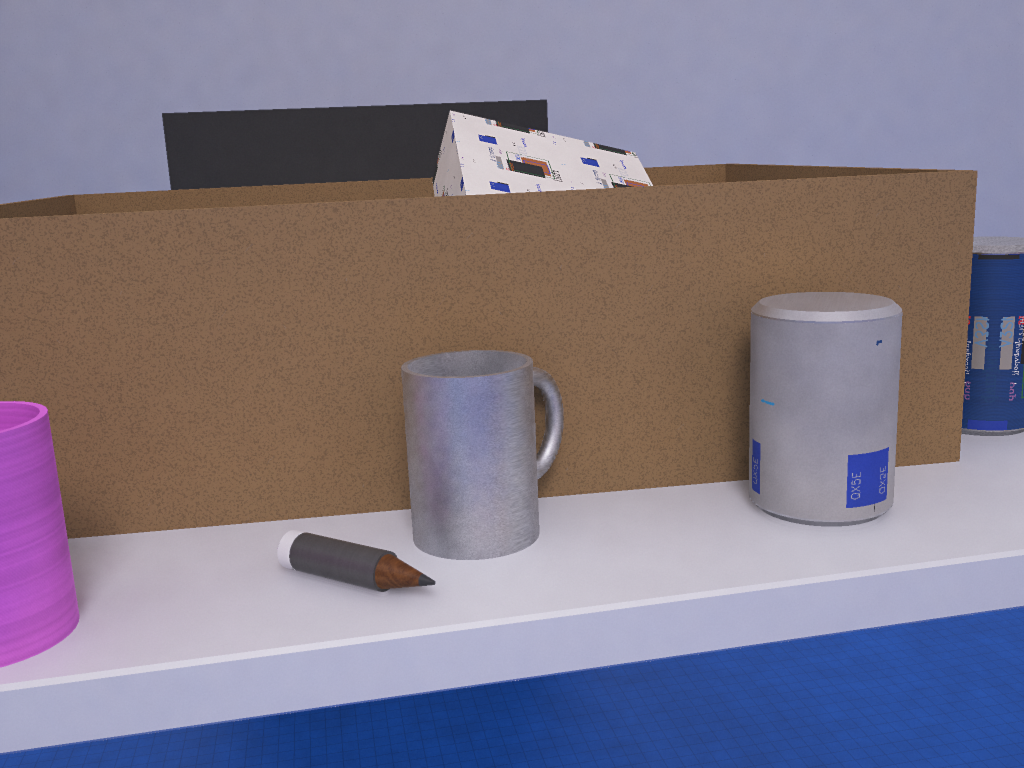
Seen from the camera, the can at (824, 406) lies at a depth of 19.3 in.
Seen from the camera, point (274, 356) lies at a depth of 20.9 in.
Seen from the camera, the mug at (477, 451) lies at a depth of 18.6 in.
